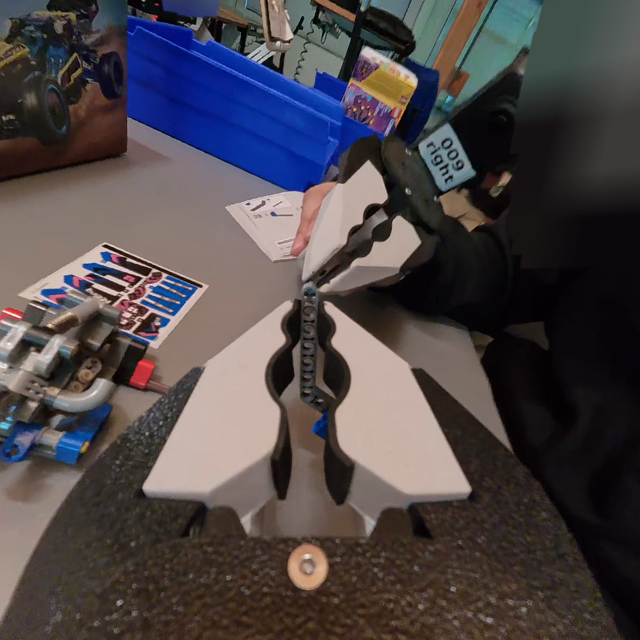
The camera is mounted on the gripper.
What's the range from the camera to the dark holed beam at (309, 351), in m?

It's 0.147 m away.

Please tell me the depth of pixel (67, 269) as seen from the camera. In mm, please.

220 mm.

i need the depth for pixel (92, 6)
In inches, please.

10.8 in.

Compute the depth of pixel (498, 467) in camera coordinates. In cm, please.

6.8 cm from the camera.

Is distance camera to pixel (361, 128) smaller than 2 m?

yes

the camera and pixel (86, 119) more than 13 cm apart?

yes

